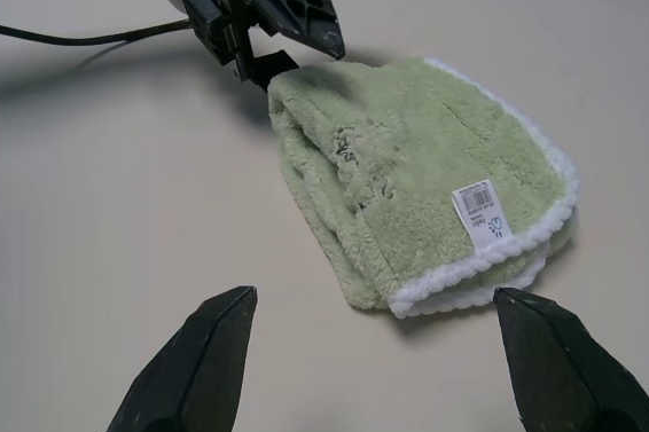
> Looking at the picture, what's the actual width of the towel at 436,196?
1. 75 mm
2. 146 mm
2
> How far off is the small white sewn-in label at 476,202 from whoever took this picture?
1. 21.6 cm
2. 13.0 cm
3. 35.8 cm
1
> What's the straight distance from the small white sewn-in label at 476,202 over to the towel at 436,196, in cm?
2.0 cm
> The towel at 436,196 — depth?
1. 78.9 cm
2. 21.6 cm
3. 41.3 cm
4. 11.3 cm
2
